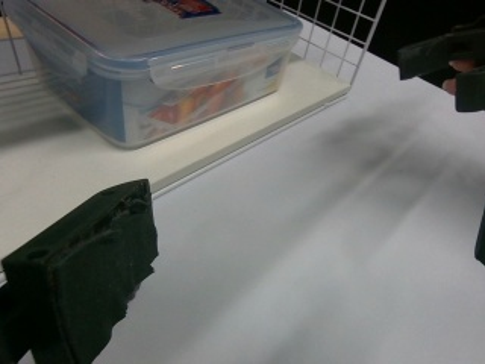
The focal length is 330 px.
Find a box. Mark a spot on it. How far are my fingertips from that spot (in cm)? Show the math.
Where the fingertips would meet: pixel (313, 204), depth: about 11.4 cm
Box: pixel (153, 61), depth: about 18.8 cm
Forward = object depth - fingertip depth = 18.8 - 11.4 = 7.4 cm
Right of the fingertips: about -8.5 cm
Down from the fingertips: about -7.7 cm
Distance = sqrt(forward^2 + right^2 + down^2) = sqrt(7.4^2 + (-8.5)^2 + (-7.7)^2) = 13.6 cm
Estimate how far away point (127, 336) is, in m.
0.15
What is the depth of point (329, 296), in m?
0.20
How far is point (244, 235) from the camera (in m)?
0.21
